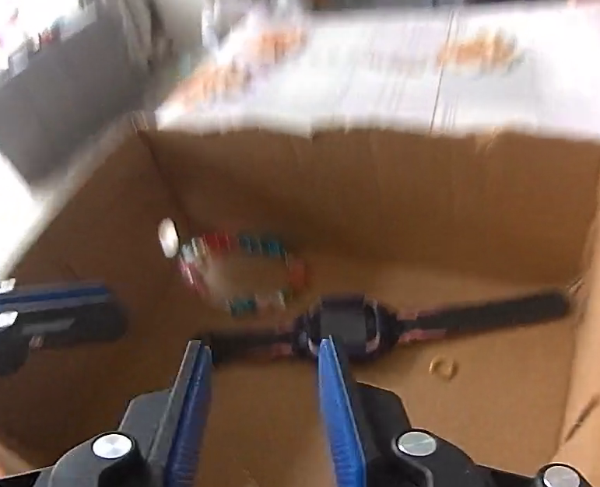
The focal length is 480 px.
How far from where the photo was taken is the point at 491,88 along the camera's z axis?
43.5 centimetres

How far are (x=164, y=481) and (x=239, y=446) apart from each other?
19.8cm

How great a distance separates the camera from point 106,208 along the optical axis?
0.306 m

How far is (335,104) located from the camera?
1.566 ft

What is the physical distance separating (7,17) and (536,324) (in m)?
1.913

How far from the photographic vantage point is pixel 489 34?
0.509 meters

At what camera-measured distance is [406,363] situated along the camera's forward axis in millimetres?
261

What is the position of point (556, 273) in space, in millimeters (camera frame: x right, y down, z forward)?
(154, 18, 256)

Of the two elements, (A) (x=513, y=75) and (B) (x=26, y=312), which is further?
(A) (x=513, y=75)

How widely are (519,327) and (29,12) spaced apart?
6.174ft

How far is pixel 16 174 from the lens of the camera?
1.401 meters

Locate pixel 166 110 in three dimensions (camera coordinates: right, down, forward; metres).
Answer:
(-0.158, -0.160, 0.543)

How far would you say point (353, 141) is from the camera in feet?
0.837

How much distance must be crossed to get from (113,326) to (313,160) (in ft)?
0.489

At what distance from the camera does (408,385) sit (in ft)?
0.827

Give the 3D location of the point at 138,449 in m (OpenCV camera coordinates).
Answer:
(-0.027, 0.036, 0.074)

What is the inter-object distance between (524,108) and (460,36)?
18.0cm

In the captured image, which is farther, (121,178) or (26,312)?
(121,178)

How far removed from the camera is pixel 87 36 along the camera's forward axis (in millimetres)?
1391

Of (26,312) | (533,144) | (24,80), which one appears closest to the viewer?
(26,312)

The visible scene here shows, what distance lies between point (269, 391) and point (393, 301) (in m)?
0.092

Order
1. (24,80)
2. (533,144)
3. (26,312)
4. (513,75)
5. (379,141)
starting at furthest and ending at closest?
(24,80) → (513,75) → (379,141) → (533,144) → (26,312)
